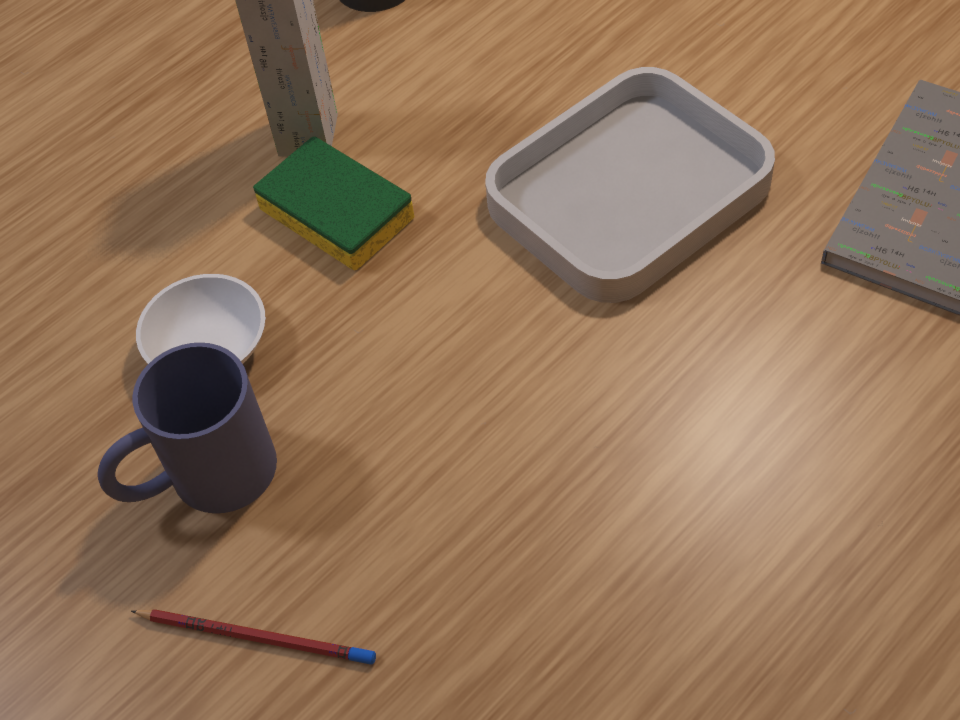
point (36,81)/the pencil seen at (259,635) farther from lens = point (36,81)
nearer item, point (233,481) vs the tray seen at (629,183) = point (233,481)
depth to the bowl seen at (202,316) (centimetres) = 89.9
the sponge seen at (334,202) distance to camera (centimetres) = 92.4
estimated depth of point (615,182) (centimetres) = 94.5
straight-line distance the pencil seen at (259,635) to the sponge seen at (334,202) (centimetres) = 31.3
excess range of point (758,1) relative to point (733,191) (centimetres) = 14.4
